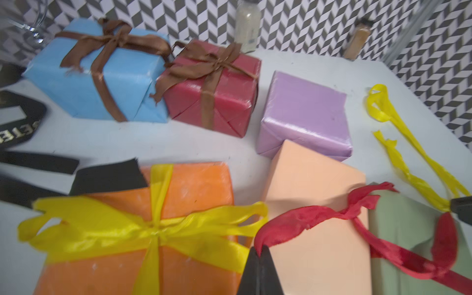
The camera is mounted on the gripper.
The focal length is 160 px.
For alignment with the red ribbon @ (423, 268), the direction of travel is right.
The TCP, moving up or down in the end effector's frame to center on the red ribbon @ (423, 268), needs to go 92 mm down.
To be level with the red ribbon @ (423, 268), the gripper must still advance 41 mm.
